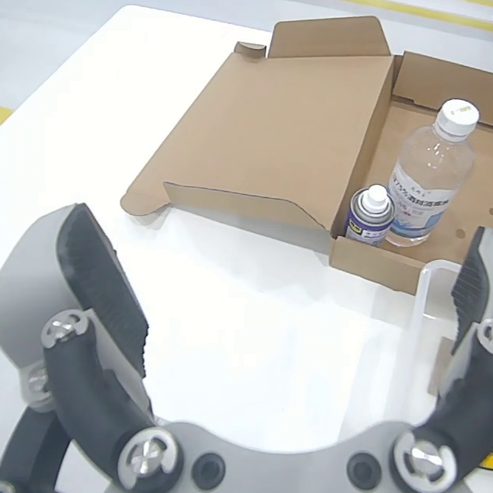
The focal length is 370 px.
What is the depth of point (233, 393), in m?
0.352
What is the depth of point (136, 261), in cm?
42.5
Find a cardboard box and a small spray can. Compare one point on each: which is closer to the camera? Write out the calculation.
Cardboard box: pixel (281, 137), depth ≈ 47.0 cm
Small spray can: pixel (371, 208), depth ≈ 33.9 cm
Depths: 33.9 < 47.0
Closer to the camera: small spray can
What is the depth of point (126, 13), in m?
0.696
